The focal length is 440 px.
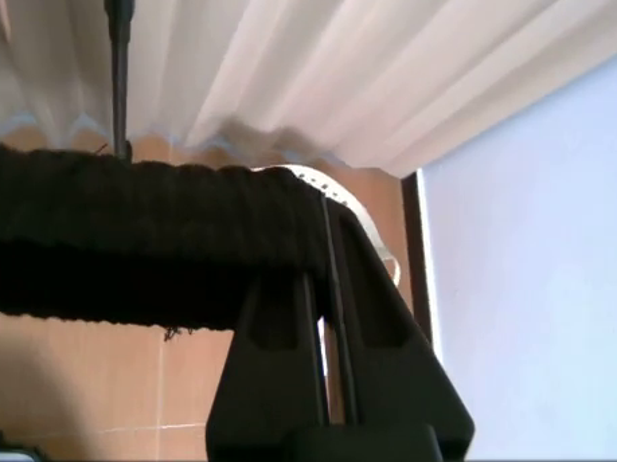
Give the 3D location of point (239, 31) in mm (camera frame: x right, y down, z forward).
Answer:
(-140, -407, 883)

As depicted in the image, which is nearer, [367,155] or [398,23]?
[398,23]

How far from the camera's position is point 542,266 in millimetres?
1090

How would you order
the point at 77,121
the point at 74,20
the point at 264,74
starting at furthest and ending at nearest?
the point at 77,121, the point at 264,74, the point at 74,20

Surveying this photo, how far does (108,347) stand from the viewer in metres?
1.122

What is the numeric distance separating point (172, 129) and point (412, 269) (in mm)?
917

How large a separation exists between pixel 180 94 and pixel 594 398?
46.17 inches

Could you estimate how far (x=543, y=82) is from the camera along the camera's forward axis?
3.546 ft

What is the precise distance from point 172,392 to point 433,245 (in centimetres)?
91.5

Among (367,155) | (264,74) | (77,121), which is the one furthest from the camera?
(367,155)

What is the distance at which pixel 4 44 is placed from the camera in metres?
0.847

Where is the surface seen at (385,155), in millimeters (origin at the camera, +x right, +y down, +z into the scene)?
(262, -261, 1526)

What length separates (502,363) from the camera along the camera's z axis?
1184 millimetres

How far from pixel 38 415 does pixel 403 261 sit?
1.187m

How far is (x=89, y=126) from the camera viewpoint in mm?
1245

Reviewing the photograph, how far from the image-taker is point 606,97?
966 mm

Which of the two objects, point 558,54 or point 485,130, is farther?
point 485,130

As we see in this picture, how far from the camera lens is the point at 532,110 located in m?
1.131

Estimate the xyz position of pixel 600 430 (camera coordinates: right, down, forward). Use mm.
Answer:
(606, 416, 945)

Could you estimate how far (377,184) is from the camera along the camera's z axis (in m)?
1.602

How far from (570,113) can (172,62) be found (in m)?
0.931

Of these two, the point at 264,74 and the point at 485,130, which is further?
the point at 485,130

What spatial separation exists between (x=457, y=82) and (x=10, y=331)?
50.63 inches
